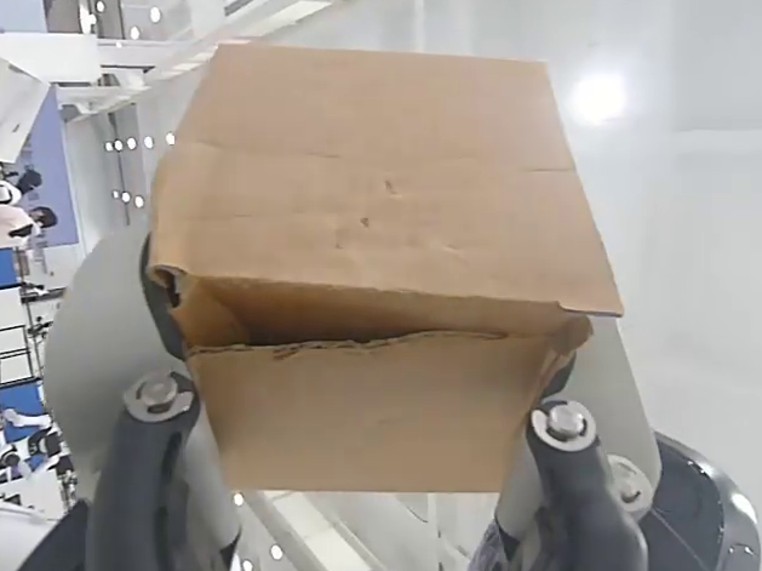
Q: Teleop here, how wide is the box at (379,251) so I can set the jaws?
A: ~79 mm
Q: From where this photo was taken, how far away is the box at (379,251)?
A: ~101 mm
